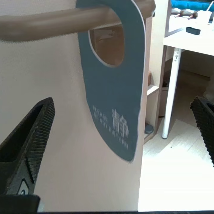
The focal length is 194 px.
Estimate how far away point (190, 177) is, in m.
1.180
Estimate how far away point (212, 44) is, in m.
0.916
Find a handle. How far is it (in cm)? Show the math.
Pixel: (44, 25)
Edge pixels: (52, 12), (54, 36)
Span in the image = √((54 − 52)² + (36 − 12)²) = 24 px
Actual span ≈ 1.7 cm
Distance from the camera = focal length × actual span ÷ span in the image = 194 × 1.7 ÷ 24 = 13.7 cm
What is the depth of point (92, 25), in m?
0.144
